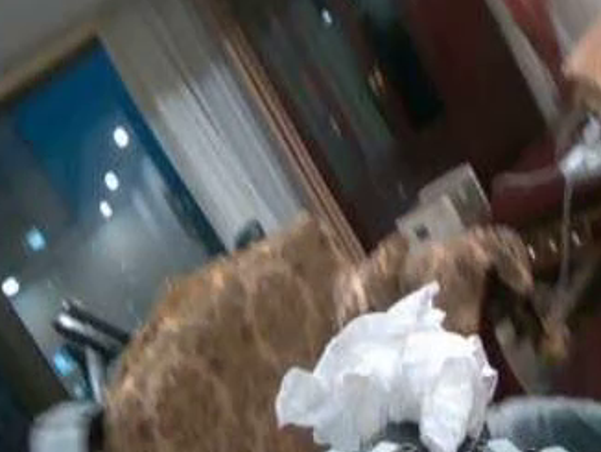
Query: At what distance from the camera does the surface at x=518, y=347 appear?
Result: Around 1.55 meters.
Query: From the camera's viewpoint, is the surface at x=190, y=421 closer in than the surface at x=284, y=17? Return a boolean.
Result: True
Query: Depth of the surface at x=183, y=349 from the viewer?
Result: 1.90 meters from the camera.
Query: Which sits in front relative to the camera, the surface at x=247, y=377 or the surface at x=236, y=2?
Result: The surface at x=247, y=377, it seems.
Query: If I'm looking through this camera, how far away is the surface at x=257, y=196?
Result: It's 4.14 meters away.
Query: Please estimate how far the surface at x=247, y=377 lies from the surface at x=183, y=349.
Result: Approximately 0.21 meters.
